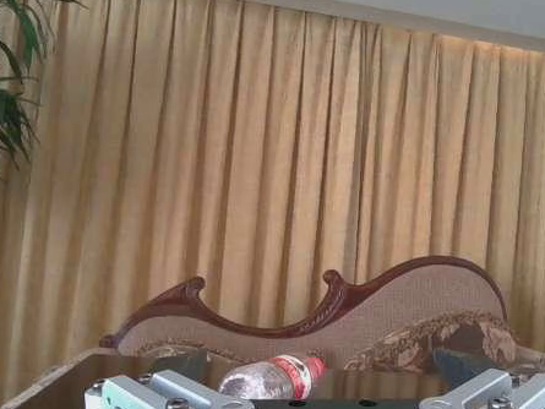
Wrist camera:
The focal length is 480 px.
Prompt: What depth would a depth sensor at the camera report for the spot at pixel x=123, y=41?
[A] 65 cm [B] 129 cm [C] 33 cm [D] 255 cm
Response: D

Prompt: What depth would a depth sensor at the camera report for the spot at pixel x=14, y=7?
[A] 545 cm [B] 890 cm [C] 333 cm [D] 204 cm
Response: D

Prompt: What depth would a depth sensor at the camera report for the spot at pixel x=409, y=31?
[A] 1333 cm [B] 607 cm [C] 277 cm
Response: C

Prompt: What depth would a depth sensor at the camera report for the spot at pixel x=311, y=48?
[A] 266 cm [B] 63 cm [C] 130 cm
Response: A

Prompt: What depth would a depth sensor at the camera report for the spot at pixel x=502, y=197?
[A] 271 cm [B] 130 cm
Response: A

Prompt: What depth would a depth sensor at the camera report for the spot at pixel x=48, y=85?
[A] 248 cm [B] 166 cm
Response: A

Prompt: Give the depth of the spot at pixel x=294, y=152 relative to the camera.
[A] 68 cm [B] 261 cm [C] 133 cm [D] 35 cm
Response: B

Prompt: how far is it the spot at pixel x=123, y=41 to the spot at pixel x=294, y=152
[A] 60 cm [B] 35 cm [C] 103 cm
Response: C

